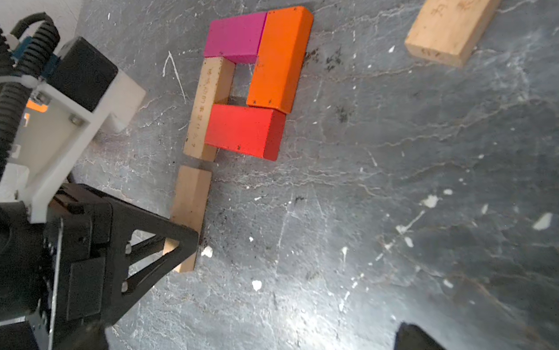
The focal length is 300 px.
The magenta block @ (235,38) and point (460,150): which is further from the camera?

the magenta block @ (235,38)

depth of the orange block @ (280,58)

0.190m

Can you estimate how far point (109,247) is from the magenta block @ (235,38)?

0.157m

